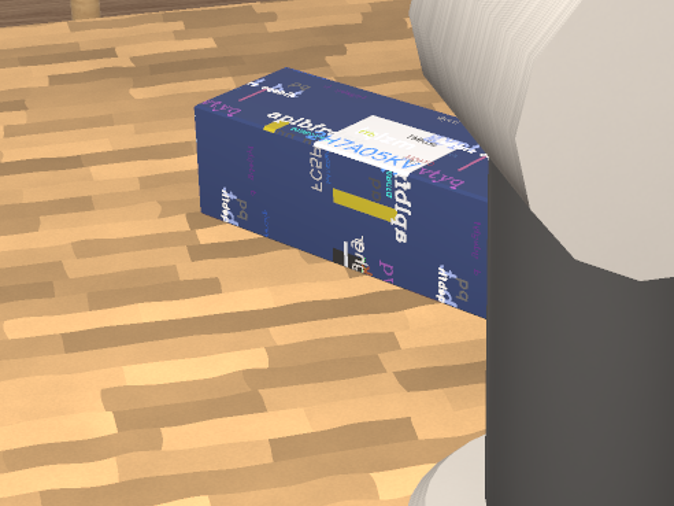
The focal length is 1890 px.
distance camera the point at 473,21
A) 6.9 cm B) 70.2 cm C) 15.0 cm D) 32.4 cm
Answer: D)
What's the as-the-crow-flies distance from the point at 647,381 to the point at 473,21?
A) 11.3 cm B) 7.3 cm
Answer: B)
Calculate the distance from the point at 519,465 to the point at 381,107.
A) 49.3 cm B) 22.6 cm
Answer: B)
